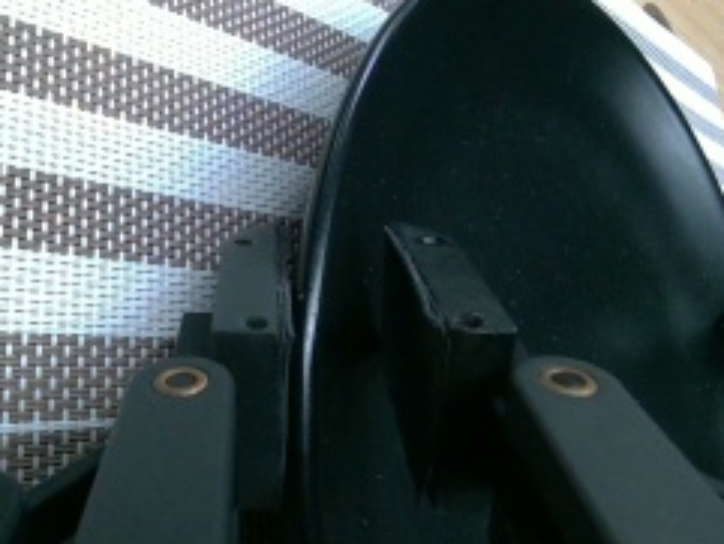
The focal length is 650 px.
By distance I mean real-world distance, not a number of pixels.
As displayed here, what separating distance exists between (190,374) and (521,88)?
129 mm

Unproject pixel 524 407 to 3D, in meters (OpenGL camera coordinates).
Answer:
(0.016, -0.014, -0.070)

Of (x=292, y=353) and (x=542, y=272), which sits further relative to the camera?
(x=542, y=272)

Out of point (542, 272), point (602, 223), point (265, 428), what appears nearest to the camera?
point (265, 428)

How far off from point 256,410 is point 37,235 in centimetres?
4.0

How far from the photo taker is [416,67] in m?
0.12

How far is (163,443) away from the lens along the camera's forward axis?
2.41 inches

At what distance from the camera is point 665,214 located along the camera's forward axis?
211 mm

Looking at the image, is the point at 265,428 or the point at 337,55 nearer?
the point at 265,428

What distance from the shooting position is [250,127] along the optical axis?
11.7 cm

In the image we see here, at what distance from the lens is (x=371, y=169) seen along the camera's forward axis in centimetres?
10.4

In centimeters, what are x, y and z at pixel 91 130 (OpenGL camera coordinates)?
(-4.1, 2.1, -9.3)

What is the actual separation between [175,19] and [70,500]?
81 millimetres

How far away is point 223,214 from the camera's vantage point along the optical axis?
4.30 inches

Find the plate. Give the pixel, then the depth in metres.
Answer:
(542, 184), 0.177 metres

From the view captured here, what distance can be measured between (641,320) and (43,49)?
17.6 cm

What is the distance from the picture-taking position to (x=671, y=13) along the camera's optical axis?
333 millimetres

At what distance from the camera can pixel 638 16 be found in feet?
0.96
